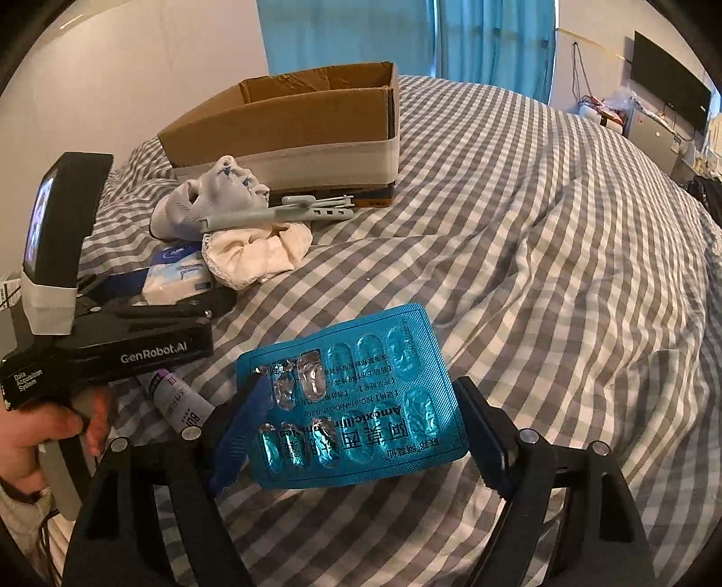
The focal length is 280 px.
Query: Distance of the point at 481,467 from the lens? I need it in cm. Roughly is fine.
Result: approx. 7 centimeters
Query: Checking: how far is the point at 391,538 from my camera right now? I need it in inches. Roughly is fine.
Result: approx. 3 inches
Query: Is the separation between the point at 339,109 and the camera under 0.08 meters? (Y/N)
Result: N
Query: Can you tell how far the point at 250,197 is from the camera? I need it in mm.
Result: approx. 192 millimeters
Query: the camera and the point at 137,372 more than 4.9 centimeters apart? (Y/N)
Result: Y
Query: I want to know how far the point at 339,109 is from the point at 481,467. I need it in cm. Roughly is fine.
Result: approx. 22 centimeters
